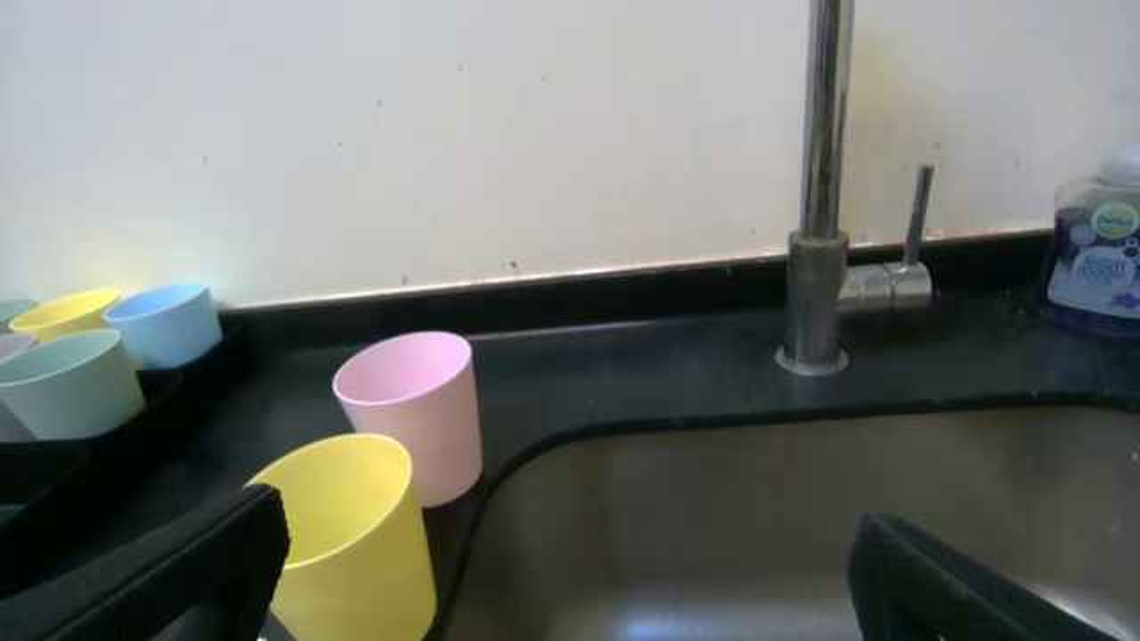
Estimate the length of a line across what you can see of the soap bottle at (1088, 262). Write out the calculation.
Physical size ≈ 10.6 cm
Opposite edges: (1088, 177), (1088, 330)
Size in pixels = 330 - 177 = 153 px
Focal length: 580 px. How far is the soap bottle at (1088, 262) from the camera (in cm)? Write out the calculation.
Depth = focal length × physical size / size in pixels = 580 × 10.6 / 153 = 40.2 cm
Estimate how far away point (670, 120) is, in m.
0.458
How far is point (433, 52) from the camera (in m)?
0.450
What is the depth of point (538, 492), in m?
0.339
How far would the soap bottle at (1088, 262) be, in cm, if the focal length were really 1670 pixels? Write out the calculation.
Depth = focal length × physical size / size in pixels = 1670 × 10.6 / 153 = 115.7 cm
